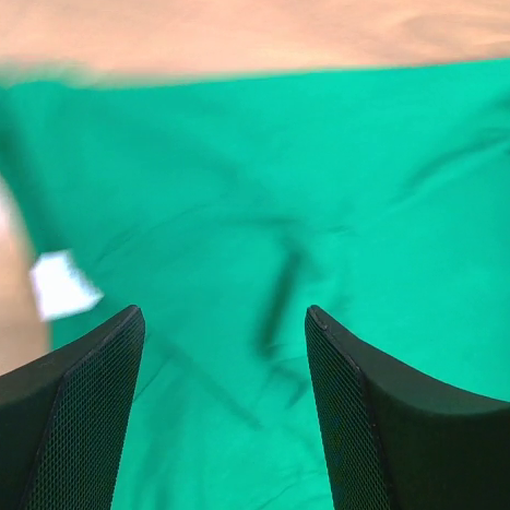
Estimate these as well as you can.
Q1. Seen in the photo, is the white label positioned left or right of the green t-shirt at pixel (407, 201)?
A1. Left.

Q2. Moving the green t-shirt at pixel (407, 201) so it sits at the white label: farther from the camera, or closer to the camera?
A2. Closer.

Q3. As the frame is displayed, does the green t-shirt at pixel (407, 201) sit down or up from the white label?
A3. Up.

